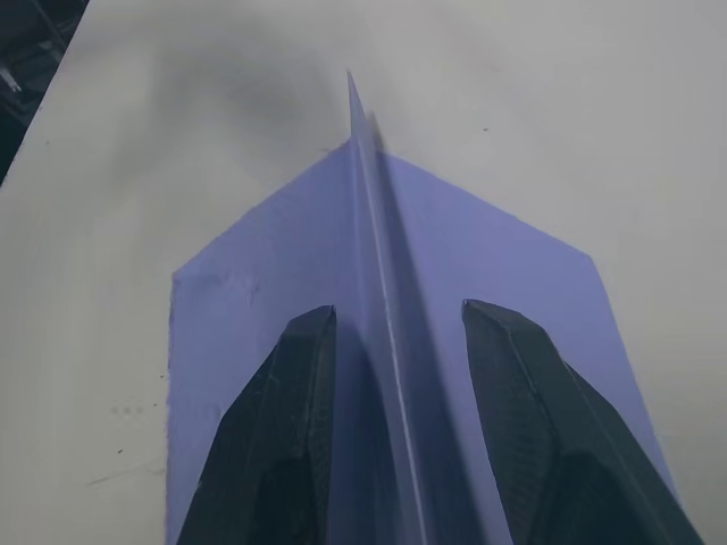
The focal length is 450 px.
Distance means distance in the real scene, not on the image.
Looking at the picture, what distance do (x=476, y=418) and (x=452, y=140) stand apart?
94 mm

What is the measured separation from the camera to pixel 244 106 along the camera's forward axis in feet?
0.617

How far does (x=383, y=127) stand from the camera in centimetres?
15.8

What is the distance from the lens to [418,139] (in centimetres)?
15.2

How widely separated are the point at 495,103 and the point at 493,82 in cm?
1.2

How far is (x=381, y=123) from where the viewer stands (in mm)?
159

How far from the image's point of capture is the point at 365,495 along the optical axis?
87mm

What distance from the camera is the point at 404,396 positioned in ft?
0.319

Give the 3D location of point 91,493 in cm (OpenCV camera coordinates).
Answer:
(-6.6, 5.5, 10.7)

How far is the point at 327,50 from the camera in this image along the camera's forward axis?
0.195 metres

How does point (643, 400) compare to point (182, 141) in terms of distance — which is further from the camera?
point (182, 141)

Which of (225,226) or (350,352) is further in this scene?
(225,226)

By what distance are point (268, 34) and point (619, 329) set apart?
0.200 meters

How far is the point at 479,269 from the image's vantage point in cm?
11.4

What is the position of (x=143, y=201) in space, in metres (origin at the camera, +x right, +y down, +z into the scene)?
(-0.081, -0.025, 0.163)

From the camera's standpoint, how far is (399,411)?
0.312 ft

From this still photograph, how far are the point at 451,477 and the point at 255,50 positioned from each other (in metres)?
0.203

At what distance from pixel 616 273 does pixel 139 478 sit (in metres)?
0.130

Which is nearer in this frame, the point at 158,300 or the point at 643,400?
the point at 643,400

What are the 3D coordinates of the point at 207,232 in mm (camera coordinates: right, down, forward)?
(-51, -12, 146)

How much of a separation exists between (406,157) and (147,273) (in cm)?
9.2
